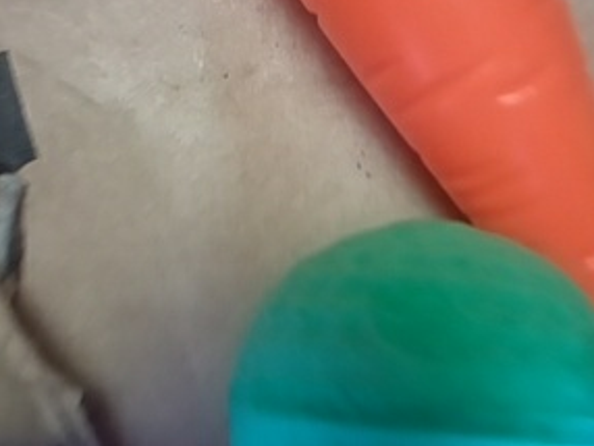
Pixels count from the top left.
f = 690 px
[request] i need the depth for the green ball seen at (x=424, y=424)
Round it. Tell me briefly.
[reply] 6 centimeters.
[request] Compare the depth of pixel (x=258, y=287) and pixel (x=273, y=376). Which is farther? Tell me briefly.
[reply] Pixel (x=258, y=287) is further away.
[request] How far does the camera sit from the orange carrot seen at (x=435, y=21)? Round it. Tell me briefly.
[reply] The camera is 7 centimeters from the orange carrot seen at (x=435, y=21).
[request] nearer the camera? pixel (x=341, y=274) or pixel (x=13, y=206)
Tell me briefly.
[reply] Going with pixel (x=341, y=274).
[request] what depth is pixel (x=462, y=44) at
Round it. Tell me briefly.
[reply] About 7 centimeters.
[request] Tell me how far into the scene pixel (x=11, y=347) sits, measured from the camera. Round it. Tell me briefly.
[reply] 8 centimeters or so.
[request] Between pixel (x=273, y=376) and the orange carrot seen at (x=435, y=21), how far is it? Round it. Tell me briefly.
[reply] Somewhere around 4 centimeters.
